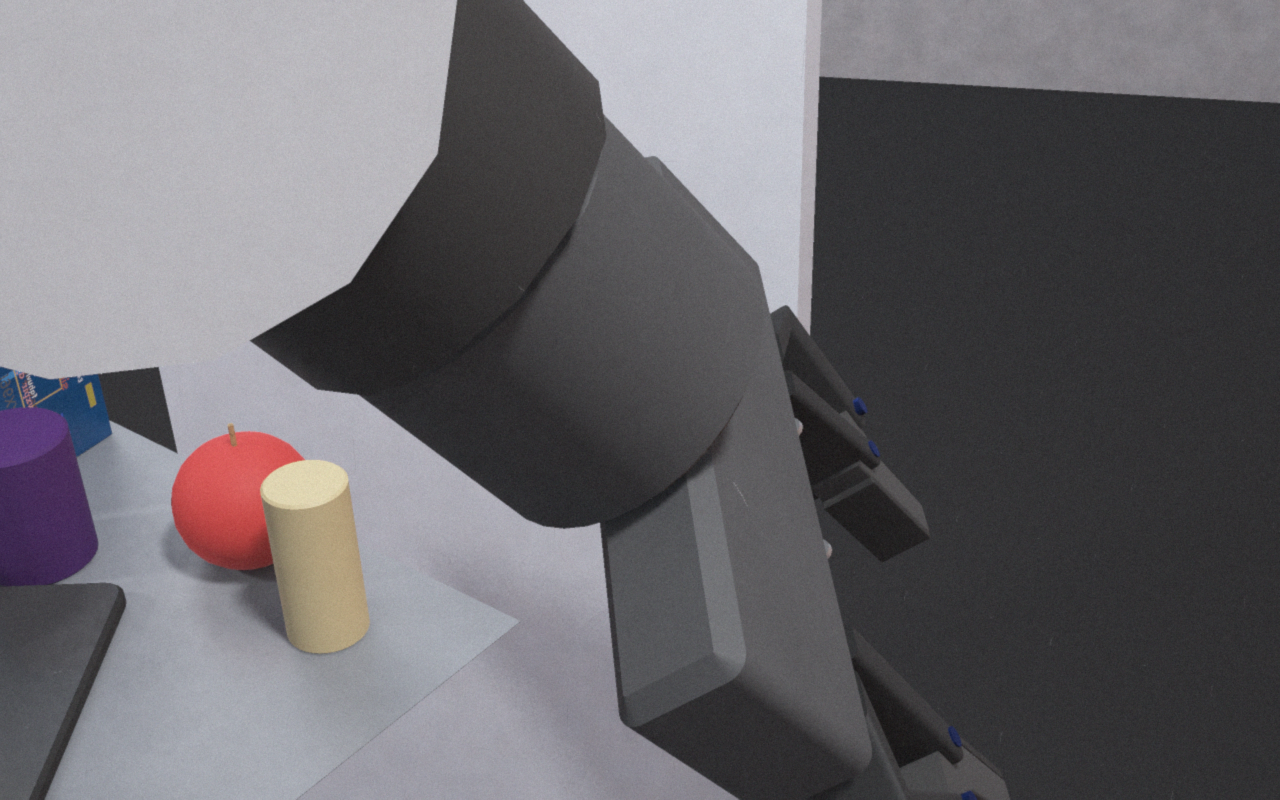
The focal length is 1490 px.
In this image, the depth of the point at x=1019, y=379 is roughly 2465 mm.
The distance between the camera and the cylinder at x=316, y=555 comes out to 574 mm.
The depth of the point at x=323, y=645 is 597 mm.
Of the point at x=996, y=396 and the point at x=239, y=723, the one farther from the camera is the point at x=996, y=396.
